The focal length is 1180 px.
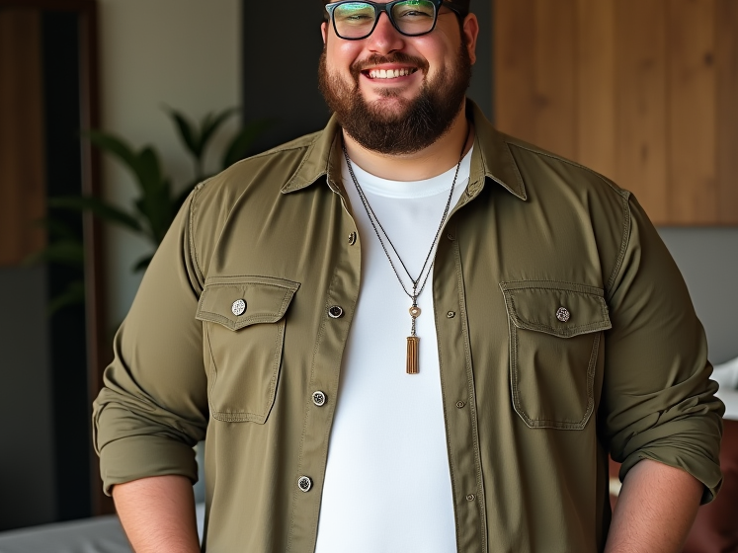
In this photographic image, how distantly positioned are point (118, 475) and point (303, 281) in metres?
0.42

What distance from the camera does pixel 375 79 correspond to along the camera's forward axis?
1.80m

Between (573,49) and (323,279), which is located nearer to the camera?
(323,279)

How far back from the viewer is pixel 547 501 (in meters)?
1.68

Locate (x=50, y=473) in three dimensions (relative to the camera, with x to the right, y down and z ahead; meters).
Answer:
(-1.37, 0.85, 5.14)

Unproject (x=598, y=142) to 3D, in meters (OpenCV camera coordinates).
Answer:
(0.78, -0.46, 4.04)

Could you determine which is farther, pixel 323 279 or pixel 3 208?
pixel 3 208

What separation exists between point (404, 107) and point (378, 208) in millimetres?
162

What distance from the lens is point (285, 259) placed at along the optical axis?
1.77 meters

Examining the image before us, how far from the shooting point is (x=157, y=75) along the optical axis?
5.51 m

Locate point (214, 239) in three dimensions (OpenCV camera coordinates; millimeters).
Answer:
(-235, -56, 1811)

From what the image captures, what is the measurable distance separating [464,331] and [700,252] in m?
2.25

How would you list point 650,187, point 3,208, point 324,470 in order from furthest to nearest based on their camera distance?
1. point 3,208
2. point 650,187
3. point 324,470

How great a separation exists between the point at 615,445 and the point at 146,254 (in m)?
3.89

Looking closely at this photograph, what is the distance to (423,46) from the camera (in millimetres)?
1791

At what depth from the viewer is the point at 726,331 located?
12.1 feet

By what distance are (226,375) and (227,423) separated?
0.07 meters

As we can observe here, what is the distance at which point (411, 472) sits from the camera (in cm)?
166

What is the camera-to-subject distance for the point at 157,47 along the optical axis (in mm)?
5516

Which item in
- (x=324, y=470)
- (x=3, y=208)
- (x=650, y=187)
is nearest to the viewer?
(x=324, y=470)

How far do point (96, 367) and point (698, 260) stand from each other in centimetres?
276

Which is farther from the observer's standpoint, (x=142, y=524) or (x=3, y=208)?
(x=3, y=208)

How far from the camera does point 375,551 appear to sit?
1.64 metres
